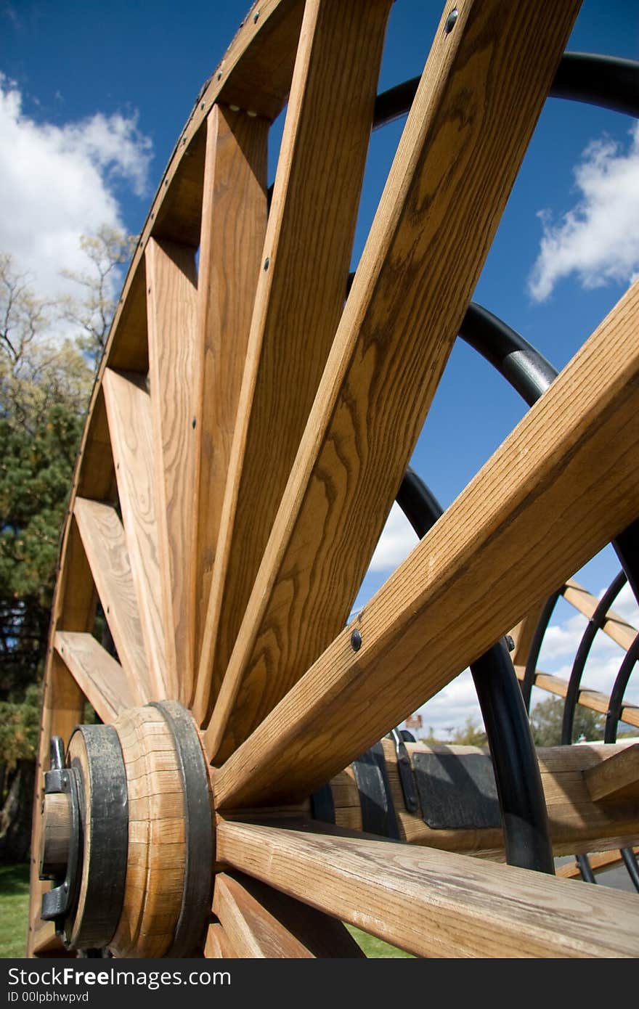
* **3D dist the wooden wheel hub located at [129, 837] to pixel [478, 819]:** 0.88 m.
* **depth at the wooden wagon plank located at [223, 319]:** 2.53 m.
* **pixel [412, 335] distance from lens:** 1.73 m.
